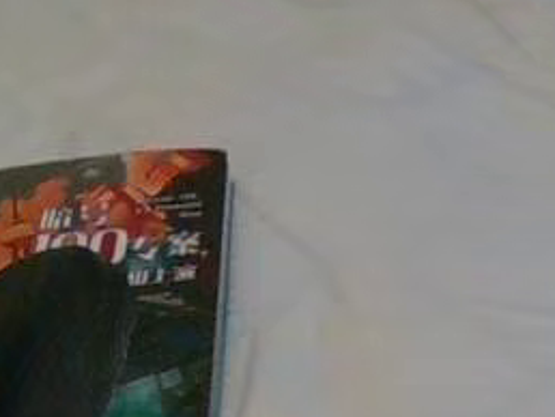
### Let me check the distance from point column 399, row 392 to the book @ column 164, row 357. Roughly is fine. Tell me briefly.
Around 9 cm.

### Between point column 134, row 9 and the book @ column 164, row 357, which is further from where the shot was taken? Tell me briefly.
That would be point column 134, row 9.

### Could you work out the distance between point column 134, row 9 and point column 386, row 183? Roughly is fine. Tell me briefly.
It's about 28 cm.

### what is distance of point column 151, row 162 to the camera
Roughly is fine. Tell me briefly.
I'd say 45 cm.

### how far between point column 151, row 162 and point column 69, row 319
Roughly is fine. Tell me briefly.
Estimated: 37 cm.

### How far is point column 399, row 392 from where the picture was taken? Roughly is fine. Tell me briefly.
I'd say 35 cm.

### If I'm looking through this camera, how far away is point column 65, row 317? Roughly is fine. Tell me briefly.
Its depth is about 9 cm.

